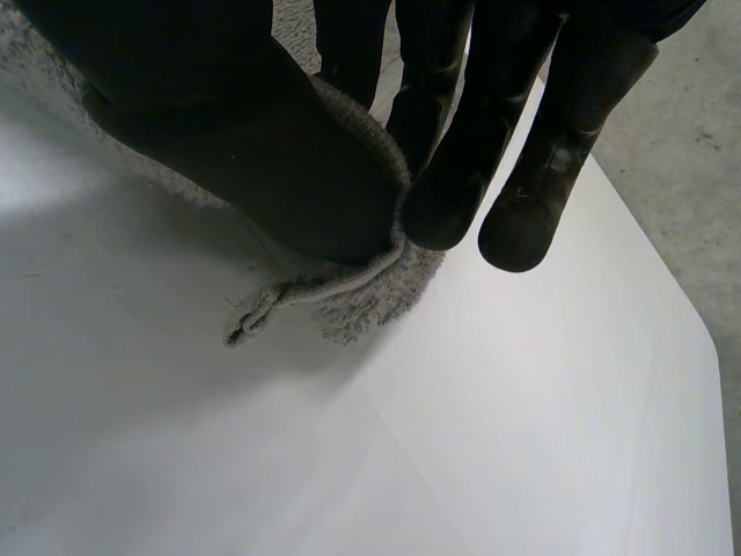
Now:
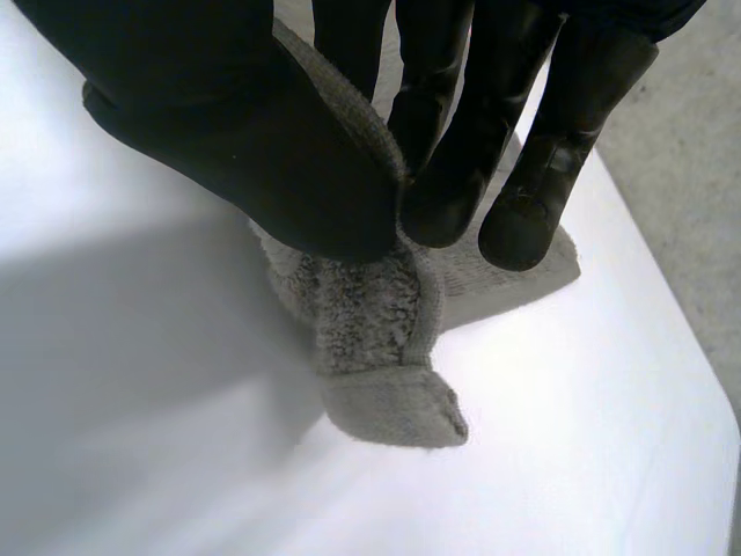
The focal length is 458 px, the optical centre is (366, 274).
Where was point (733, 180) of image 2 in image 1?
[682, 95]
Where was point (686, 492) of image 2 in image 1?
[682, 414]
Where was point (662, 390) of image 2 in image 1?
[645, 316]
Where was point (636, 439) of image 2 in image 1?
[631, 368]
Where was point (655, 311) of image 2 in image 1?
[625, 238]
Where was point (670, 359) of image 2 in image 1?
[646, 285]
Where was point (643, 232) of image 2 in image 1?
[600, 162]
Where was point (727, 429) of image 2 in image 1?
[705, 346]
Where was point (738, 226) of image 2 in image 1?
[692, 142]
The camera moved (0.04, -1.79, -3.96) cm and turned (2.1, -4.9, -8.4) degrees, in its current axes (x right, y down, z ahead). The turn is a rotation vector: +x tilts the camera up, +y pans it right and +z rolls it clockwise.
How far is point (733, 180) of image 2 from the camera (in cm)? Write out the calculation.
Same point in image 1: (682, 95)
Lens distortion: small
With the camera's turn undone = (682, 95) rotated by (-2.1, 4.9, 8.4) degrees = (763, 156)
Shift in x = 763 - 733 = 30 px
Pixels from centre = 763 - 366 = 397 px
Depth = (focal length * move right - pixels from centre * move ahead) / shift = (458 * 0.04 - 397 * (-3.96)) / 30 = (18.32 - (-1572.12)) / 30 = 1590.44 / 30 = 53.0 cm
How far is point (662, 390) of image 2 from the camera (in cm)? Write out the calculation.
Same point in image 1: (645, 316)
Lens distortion: small
With the camera's turn undone = (645, 316) rotated by (-2.1, 4.9, 8.4) degrees = (692, 382)
Shift in x = 692 - 662 = 30 px
Pixels from centre = 692 - 366 = 326 px
Depth = (focal length * move right - pixels from centre * move ahead) / shift = (458 * 0.04 - 326 * (-3.96)) / 30 = (18.32 - (-1290.96)) / 30 = 1309.28 / 30 = 43.6 cm
